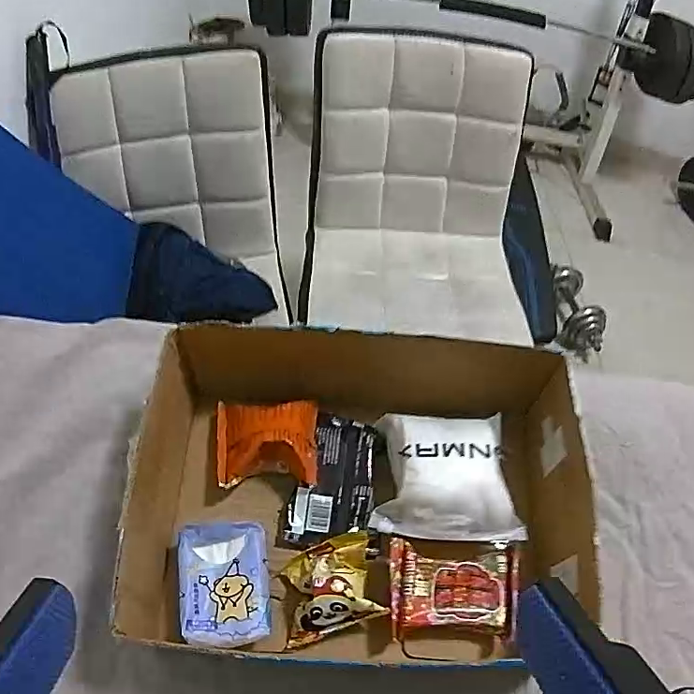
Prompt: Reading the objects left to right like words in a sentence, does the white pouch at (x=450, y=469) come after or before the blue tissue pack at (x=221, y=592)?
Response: After.

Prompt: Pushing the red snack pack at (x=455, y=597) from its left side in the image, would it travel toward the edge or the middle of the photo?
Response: The edge.

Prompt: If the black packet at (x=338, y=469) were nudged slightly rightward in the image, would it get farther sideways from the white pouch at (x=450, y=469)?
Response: No.

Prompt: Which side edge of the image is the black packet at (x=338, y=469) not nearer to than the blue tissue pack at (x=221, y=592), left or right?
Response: Left.

